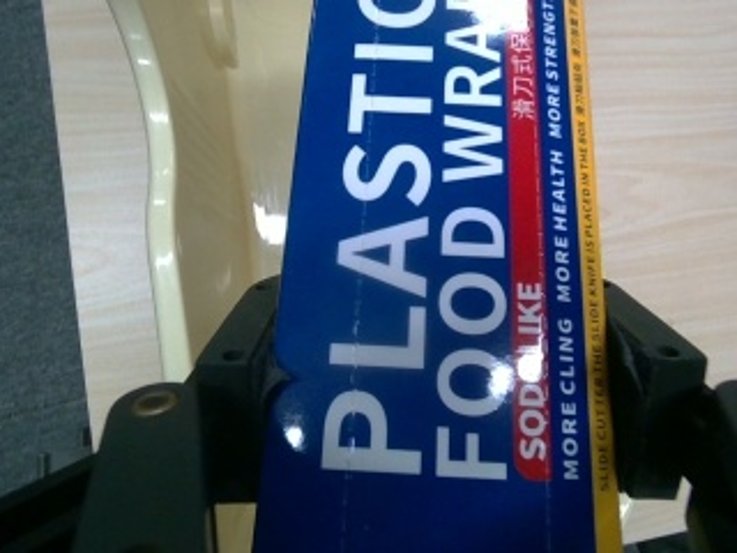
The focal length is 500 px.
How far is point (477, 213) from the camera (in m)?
0.088
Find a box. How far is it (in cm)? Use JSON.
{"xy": [438, 452], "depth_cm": 7.7}
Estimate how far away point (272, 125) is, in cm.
33.4
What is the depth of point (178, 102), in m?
0.206
